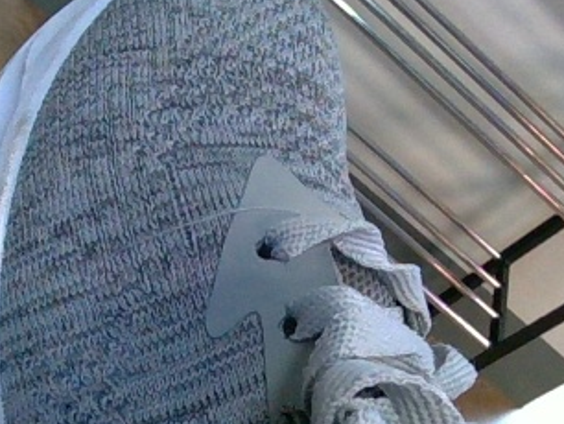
depth reading for the surface at <332, 362> (meters) ... 0.091
distance camera to the surface at <299, 340> (meters) ... 0.104
the surface at <131, 262> observed depth (meters) ... 0.113
lens-to-surface at <15, 364> distance (meters) ... 0.104
sensor-to-surface at <163, 67> distance (meters) ... 0.140
lens-to-surface at <35, 423> distance (meters) ... 0.099
the surface at <65, 236> observed depth (meters) ... 0.115
3D dist the surface at <15, 364> to the surface at <163, 67> (meters) ... 0.063
